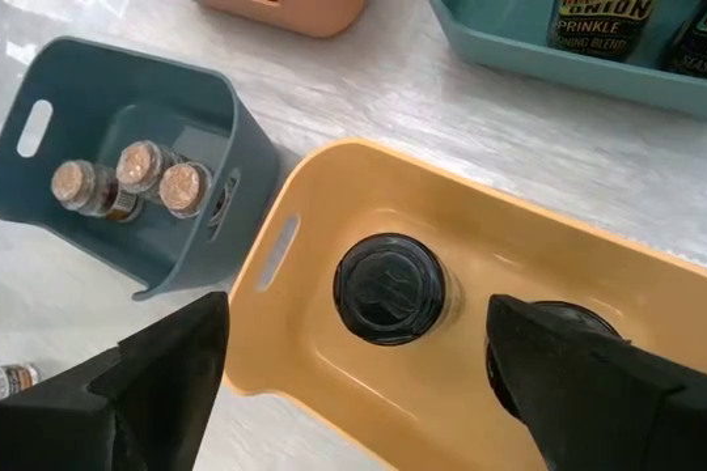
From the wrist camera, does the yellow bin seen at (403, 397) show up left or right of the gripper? Right
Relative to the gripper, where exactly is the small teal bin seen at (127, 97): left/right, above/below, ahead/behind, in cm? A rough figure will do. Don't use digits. Eighteen centimetres left, four centimetres up, twenty-nine centimetres forward
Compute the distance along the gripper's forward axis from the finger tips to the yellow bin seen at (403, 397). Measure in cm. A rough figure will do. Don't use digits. Eleven centimetres
